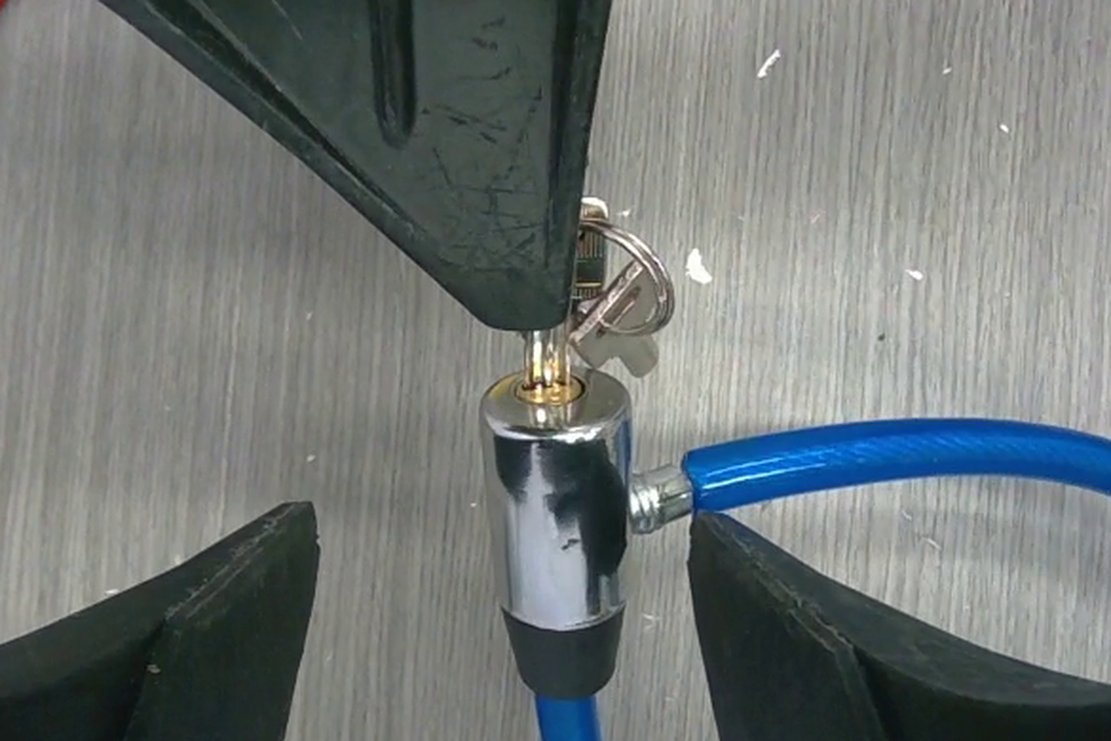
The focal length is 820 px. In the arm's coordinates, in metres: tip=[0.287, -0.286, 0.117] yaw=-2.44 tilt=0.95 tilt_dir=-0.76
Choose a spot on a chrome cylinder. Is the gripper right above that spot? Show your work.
Chrome cylinder: pixel (557, 449)
Going straight down, the gripper lands at: (497, 524)
Error right in the picture ~ 0.014 m
Error up in the picture ~ 0.013 m
Picture right, in the arm's axes = (cos(yaw), sin(yaw)) = (cos(-2.44), sin(-2.44)) = (-0.764, -0.645)
Picture up, in the arm's axes = (-sin(yaw), cos(yaw)) = (0.645, -0.764)
Move = error right * picture right + error up * picture up = 0.014 * (-0.764, -0.645) + 0.013 * (0.645, -0.764) = (-0.002, -0.019) m
Target = tip + move = (0.287, -0.286) + (-0.002, -0.019) = (0.285, -0.305) m
Distance to move = sqrt((-0.002)**2 + (-0.019)**2) = 0.019 m
Lined up (within 0.02 m)? 0.019 < 0.02, so yes
